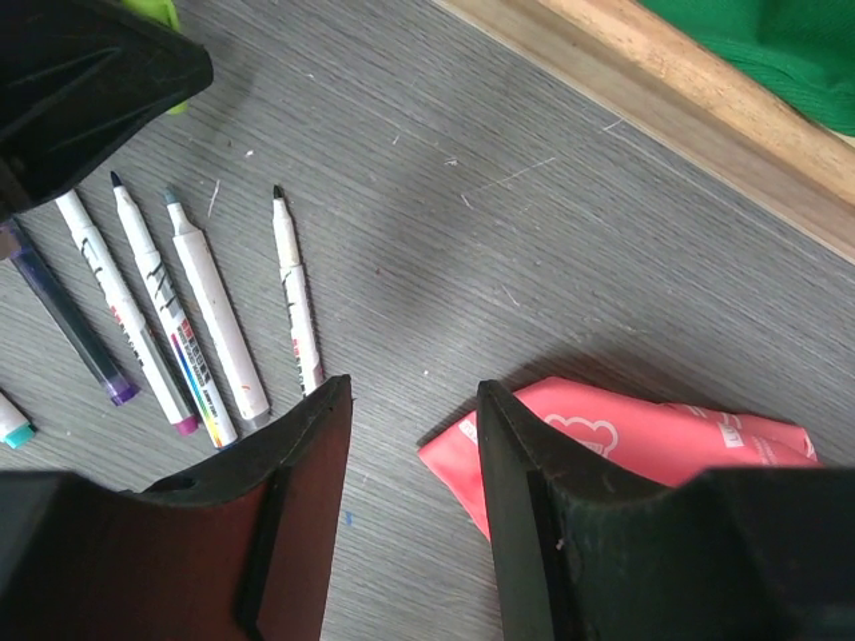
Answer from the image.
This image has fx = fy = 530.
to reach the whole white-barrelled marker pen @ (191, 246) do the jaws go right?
No.
